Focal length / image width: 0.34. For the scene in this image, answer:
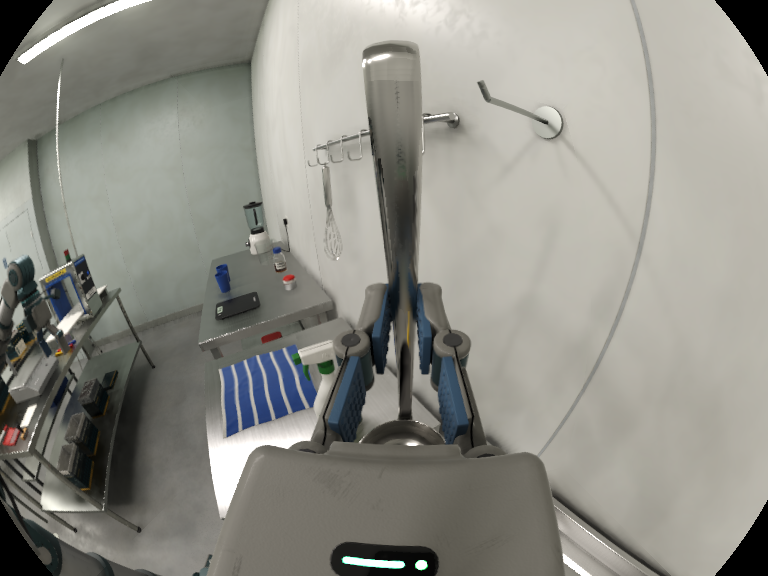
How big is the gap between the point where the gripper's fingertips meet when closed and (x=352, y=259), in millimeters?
692

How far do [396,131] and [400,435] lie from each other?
9.83 inches

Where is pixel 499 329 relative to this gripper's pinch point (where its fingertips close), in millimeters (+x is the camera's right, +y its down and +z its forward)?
(167, 49, 241)

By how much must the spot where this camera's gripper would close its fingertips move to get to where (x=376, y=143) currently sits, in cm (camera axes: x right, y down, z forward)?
(-1.3, -6.8, -4.8)

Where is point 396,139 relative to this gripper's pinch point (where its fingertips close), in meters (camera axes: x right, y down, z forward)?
(-0.006, -0.068, -0.051)

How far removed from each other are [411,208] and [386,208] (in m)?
0.010

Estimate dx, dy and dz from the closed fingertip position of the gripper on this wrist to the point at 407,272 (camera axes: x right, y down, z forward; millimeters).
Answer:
(1, -22, -12)

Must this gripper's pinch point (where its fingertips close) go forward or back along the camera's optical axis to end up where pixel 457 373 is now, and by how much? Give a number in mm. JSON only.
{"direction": "back", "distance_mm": 50}

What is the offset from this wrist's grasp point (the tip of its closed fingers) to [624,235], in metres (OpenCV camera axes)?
(0.230, -0.067, 0.047)

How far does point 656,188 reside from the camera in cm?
13.7

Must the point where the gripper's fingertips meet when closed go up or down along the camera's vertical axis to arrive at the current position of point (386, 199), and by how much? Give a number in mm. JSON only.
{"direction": "up", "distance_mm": 50}

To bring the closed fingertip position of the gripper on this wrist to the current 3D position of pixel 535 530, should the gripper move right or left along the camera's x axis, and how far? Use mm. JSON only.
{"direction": "right", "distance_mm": 19}

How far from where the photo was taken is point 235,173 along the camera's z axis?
2526 mm

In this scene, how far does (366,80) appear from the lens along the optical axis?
72 mm

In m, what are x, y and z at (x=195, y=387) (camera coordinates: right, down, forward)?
(-1.585, 0.837, 1.718)

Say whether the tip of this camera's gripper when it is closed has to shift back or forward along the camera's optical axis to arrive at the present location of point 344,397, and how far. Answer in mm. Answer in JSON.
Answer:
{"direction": "back", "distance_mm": 56}

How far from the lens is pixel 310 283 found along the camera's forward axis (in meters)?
1.274

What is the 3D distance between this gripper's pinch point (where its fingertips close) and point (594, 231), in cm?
23.7

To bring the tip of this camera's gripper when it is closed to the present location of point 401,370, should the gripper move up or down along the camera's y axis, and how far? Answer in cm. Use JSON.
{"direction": "down", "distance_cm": 4.2}
